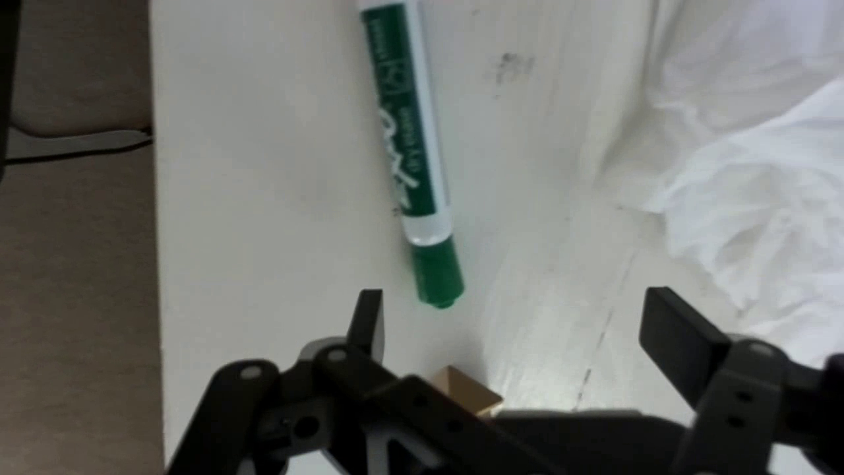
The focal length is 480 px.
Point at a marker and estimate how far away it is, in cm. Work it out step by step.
Pixel: (423, 223)
Opposite edges: (388, 156), (439, 147)
Span in the image = sqrt((439 - 388)^2 + (156 - 147)^2) = 52 px
Physical span: about 1.7 cm
Depth = focal length * physical span / span in the image = 480 * 1.7 / 52 = 15.7 cm
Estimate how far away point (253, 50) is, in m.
0.15
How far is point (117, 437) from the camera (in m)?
1.51
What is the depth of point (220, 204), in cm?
17.3
